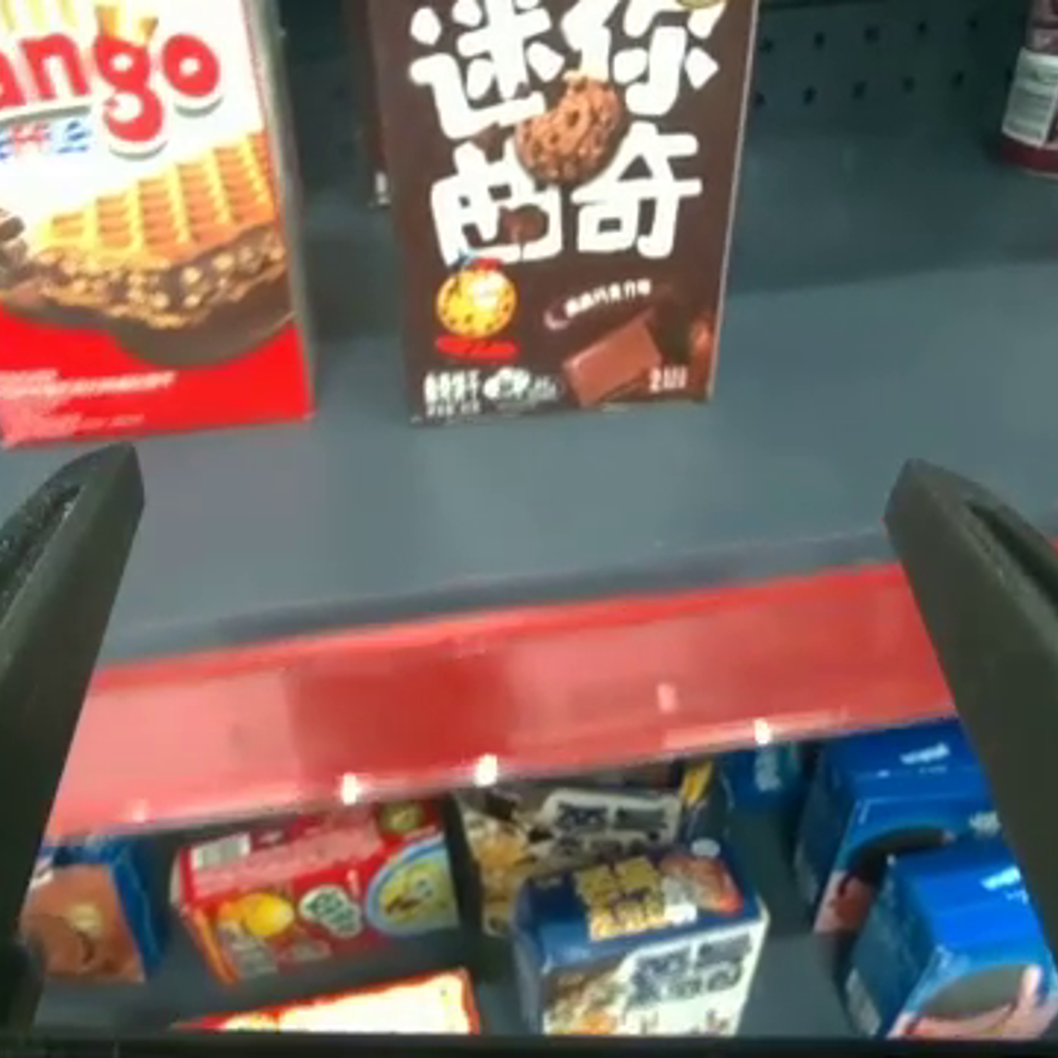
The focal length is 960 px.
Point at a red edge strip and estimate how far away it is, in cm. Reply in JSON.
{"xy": [409, 706], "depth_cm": 23.3}
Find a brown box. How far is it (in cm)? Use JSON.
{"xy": [559, 101], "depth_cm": 23.3}
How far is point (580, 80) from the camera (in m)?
0.230
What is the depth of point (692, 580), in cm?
24.1
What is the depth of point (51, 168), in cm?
24.3
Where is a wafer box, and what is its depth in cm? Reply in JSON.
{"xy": [69, 119], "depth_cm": 23.5}
